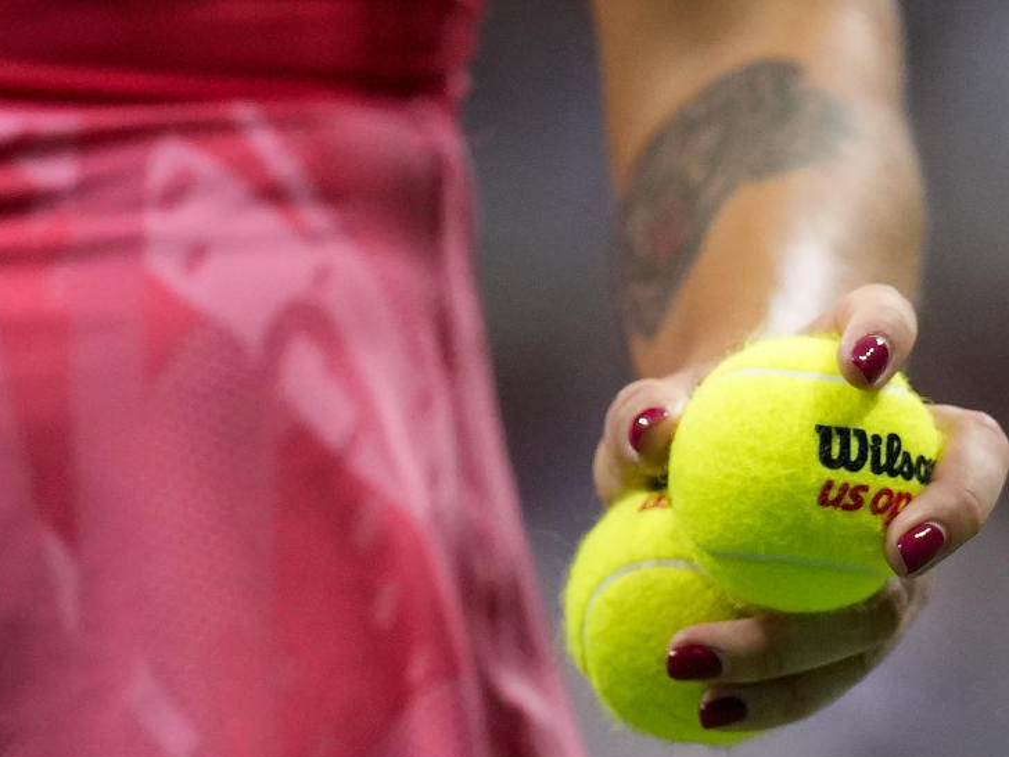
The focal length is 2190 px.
Prompt: Need depth of pixel (776, 31) from the camera. [inches] No need to be exact.
Response: 28in.

Prompt: The tennis ball at (796, 474) is how far from the camera in inches? No need to be exact.
Response: 21in.

Prompt: Estimate the distance from the camera to pixel (634, 413). [inches] No need to be exact.
Response: 22in.

Prompt: Please give distance of the tennis ball at (796, 474) from pixel (343, 423). [inches] No need to be exact.
Response: 4in.

Prompt: Report the depth value at pixel (343, 423). [inches] No need to be exact.
Response: 21in.

Prompt: Estimate how far from the lens pixel (186, 253) is. [inches] No need to be exact.
Response: 21in.

Prompt: Say how far pixel (186, 253) is from pixel (634, 413). [inches] No need to be exact.
Response: 5in.

